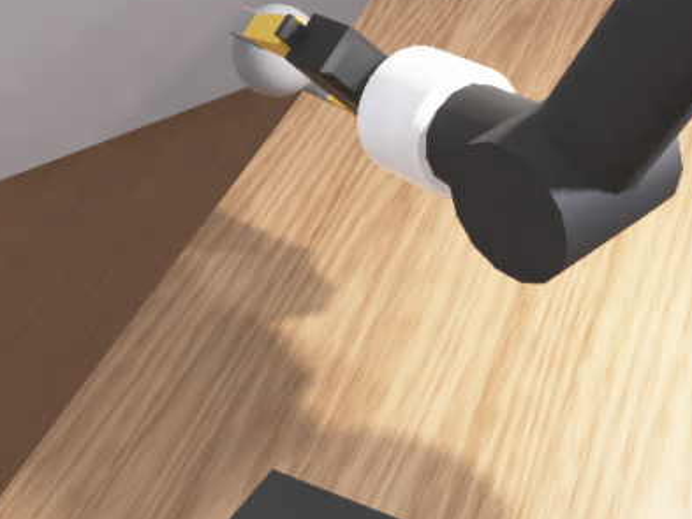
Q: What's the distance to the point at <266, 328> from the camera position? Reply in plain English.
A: By my estimate, the point at <266, 328> is 77.1 centimetres from the camera.
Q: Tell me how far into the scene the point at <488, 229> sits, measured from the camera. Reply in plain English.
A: The camera's distance to the point at <488, 229> comes out to 56.5 centimetres.
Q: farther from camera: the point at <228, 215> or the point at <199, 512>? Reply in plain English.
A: Out of the point at <228, 215> and the point at <199, 512>, the one further from the camera is the point at <228, 215>.
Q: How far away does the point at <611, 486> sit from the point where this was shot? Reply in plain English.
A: The point at <611, 486> sits 63.8 centimetres from the camera.
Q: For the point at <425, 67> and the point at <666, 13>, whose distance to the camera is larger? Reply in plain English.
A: Looking at the point at <425, 67> and the point at <666, 13>, the one further back is the point at <425, 67>.
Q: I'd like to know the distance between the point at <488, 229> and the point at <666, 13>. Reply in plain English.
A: The point at <488, 229> and the point at <666, 13> are 13.7 centimetres apart.
